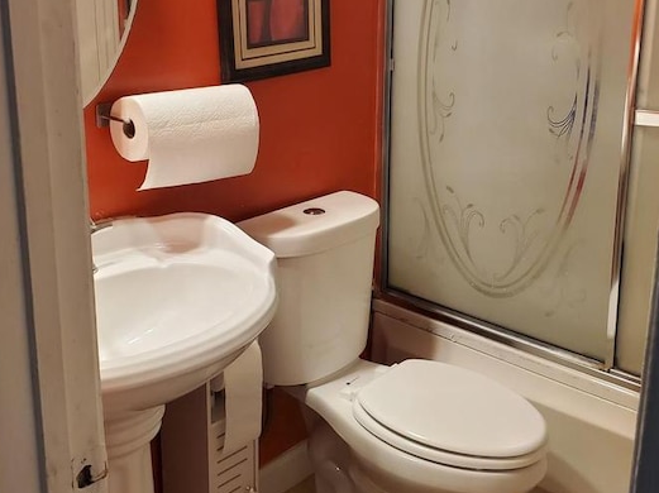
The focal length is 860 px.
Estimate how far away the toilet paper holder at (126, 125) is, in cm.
173.9
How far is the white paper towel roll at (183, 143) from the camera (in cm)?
173.3
